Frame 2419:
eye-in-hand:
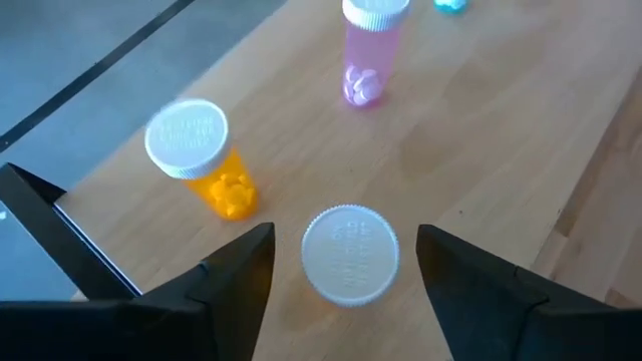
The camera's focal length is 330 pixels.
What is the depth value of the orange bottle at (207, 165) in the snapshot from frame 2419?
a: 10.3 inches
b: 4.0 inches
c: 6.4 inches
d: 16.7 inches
b
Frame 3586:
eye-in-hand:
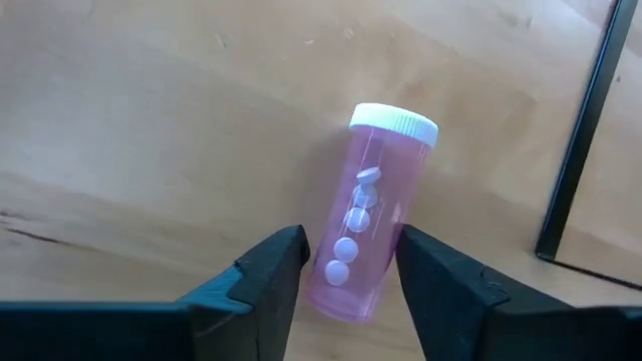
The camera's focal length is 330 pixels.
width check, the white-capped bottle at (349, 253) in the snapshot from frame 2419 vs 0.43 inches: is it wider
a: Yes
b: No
a
